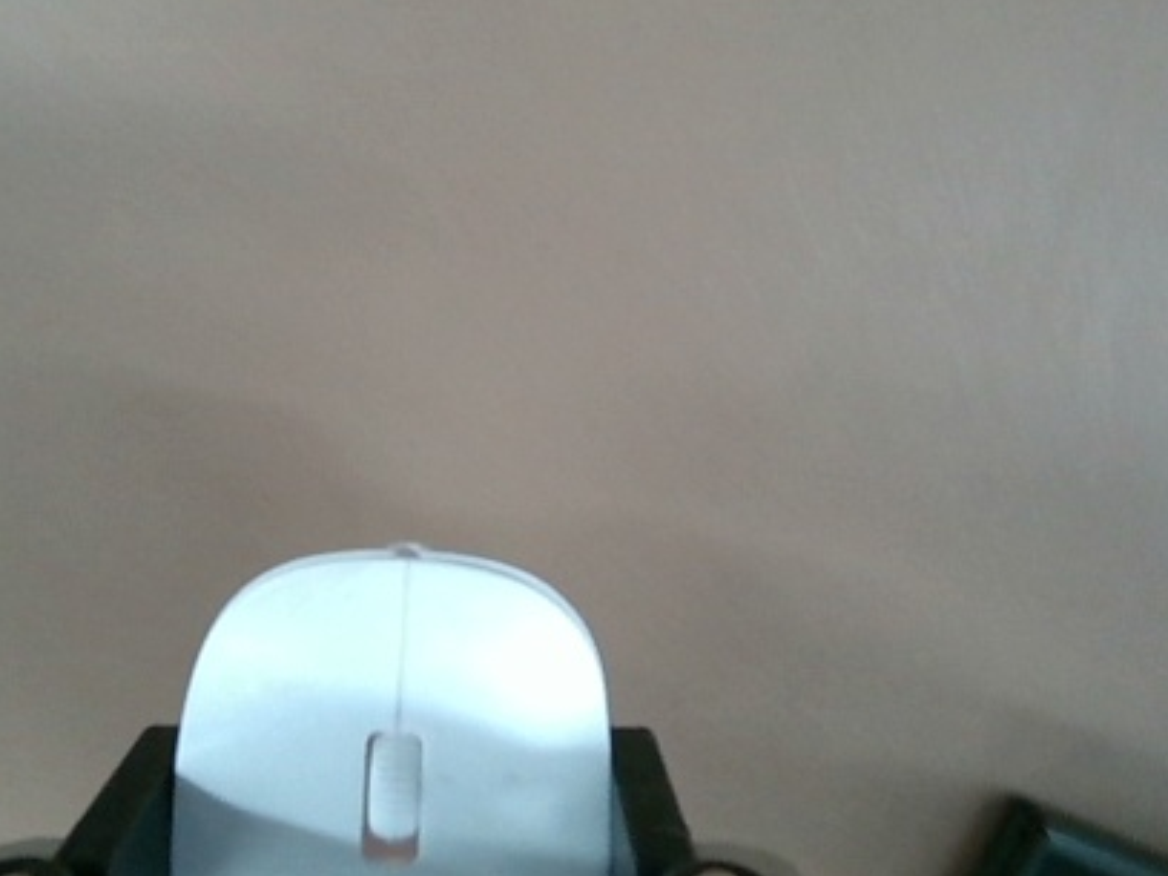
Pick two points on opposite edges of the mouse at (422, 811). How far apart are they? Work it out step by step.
Actual span ≈ 5.6 cm
Edge pixels: (173, 811), (612, 811)
Span in pixels = 612 − 173 = 439 px
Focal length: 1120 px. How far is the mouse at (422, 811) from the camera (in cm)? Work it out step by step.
Distance = focal length × actual span / span in pixels = 1120 × 5.6 / 439 = 14.3 cm
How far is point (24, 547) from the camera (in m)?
0.252
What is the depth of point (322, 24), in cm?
22.9
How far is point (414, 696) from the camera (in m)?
0.143
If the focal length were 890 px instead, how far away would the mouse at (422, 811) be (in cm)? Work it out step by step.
Distance = focal length × actual span / span in pixels = 890 × 5.6 / 439 = 11.4 cm
